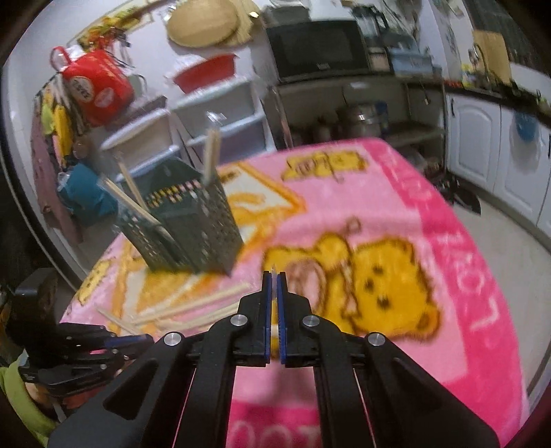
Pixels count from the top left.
Quick one: depth of the microwave at <317, 48> (centimeters)? Answer: 59.5 centimeters
What's the camera's distance to the spot at <382, 281> (centimeters)? Answer: 20.6 centimeters
From the camera's viewpoint, is the spot at <381, 107> closer in than the spot at <303, 257>? Answer: no
Could you check if the spot at <258, 338> is closer to the camera than 3 centimeters? Answer: no
